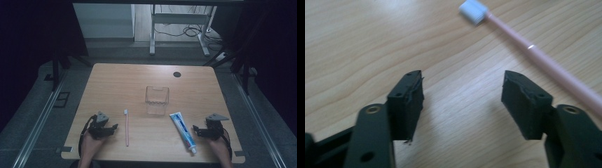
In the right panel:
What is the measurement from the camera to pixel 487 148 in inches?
4.08

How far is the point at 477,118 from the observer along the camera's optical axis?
0.368ft

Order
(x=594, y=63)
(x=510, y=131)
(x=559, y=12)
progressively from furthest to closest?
(x=559, y=12) > (x=594, y=63) > (x=510, y=131)

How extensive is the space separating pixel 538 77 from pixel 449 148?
0.09 m

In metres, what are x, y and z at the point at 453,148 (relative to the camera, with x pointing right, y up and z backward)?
(0.000, -0.044, -0.103)

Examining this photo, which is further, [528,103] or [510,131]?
[510,131]

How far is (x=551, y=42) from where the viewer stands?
14.4 centimetres

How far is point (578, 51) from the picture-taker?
0.459 ft

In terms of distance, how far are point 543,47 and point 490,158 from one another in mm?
110

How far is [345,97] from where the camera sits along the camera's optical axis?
0.12 meters

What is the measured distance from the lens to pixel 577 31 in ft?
0.49

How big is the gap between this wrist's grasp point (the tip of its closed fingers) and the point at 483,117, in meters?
0.03

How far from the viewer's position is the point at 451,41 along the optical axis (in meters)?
0.14

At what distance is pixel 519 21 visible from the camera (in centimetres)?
15.5

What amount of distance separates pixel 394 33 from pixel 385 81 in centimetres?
5.1

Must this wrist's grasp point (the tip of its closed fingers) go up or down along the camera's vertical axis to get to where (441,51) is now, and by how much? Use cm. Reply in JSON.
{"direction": "up", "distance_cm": 3.1}

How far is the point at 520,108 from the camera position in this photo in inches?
3.23

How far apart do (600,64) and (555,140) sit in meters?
0.11

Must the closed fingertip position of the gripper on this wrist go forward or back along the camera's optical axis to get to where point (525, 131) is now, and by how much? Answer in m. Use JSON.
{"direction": "back", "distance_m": 0.033}

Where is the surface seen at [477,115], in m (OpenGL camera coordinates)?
(0.018, -0.024, -0.113)

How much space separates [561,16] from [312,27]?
0.828 feet

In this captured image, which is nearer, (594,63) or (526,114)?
(526,114)

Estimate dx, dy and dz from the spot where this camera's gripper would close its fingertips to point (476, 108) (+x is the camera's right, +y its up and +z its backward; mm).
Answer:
(7, -16, -4)

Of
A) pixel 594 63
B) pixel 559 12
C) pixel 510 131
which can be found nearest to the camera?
pixel 510 131

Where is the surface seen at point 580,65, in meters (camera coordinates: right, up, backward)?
(0.112, 0.017, -0.133)

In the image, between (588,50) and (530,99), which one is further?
(588,50)

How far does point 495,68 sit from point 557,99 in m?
0.05
